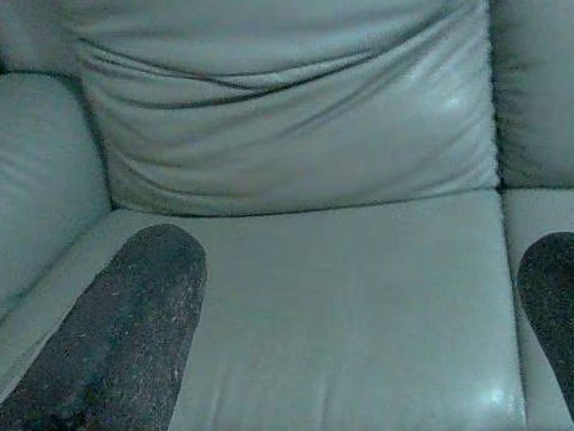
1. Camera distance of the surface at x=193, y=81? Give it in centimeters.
58.3 centimeters
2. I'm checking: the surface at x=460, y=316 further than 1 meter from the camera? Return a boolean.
False
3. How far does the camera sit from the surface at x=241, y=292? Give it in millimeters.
534 millimeters
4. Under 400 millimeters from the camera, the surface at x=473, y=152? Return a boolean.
False
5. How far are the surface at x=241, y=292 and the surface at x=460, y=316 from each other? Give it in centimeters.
22.2 centimeters
